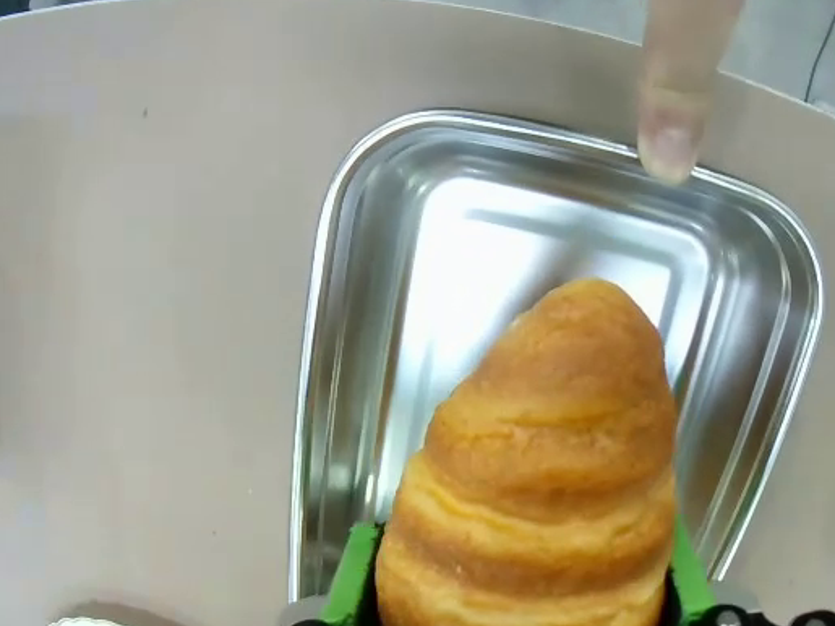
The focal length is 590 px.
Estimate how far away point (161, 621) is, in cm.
25.8
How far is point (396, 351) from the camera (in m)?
0.197
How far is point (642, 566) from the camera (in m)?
0.103
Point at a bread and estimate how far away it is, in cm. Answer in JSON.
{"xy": [524, 557], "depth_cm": 9.8}
